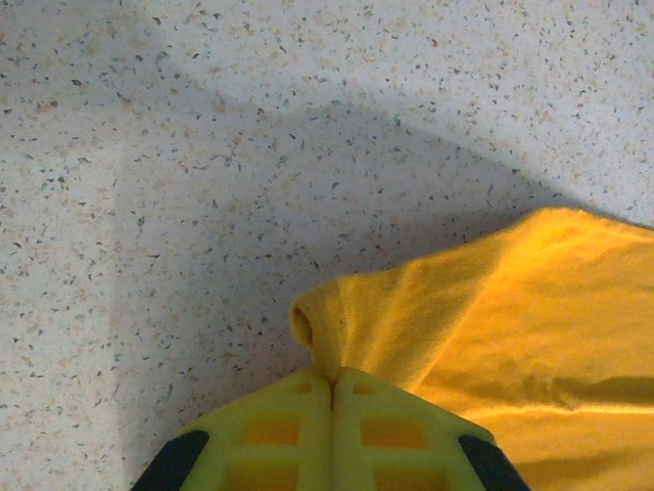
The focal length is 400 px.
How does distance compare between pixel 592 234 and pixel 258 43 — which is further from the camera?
pixel 592 234

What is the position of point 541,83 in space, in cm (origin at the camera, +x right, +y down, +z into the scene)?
(11.8, -8.9, 21.8)

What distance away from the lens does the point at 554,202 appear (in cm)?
22.4

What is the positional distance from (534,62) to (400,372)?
0.182m

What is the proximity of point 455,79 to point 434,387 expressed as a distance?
0.162 metres

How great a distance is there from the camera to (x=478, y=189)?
0.701ft

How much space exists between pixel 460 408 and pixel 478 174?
0.125 metres

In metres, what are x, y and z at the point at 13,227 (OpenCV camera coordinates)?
(-0.135, -0.007, 0.169)

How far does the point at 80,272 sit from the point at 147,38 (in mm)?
109

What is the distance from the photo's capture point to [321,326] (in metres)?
0.091

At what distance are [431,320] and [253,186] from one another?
110mm

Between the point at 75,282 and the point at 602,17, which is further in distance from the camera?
the point at 602,17

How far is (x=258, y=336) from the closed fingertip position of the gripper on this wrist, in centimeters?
10.7

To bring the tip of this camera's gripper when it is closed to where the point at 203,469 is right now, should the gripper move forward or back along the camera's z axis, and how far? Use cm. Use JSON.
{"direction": "back", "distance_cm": 3.8}

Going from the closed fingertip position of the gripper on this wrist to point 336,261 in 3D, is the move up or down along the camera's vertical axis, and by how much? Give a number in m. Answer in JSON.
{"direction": "up", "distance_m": 0.026}

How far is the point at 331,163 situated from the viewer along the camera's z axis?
7.73 inches

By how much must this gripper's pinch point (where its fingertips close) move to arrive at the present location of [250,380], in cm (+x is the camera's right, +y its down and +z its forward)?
(-3.8, 3.2, 10.1)

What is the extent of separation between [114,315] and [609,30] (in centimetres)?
30.4

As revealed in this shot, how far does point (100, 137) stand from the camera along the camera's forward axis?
0.175 m

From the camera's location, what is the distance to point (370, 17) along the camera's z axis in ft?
0.645

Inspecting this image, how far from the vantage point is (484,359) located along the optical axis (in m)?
0.214

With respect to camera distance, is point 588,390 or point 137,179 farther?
point 588,390

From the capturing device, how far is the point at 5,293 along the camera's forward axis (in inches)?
6.70

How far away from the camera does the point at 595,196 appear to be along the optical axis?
229mm

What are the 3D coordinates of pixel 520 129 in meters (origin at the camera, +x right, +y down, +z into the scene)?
(0.106, -0.063, 0.217)
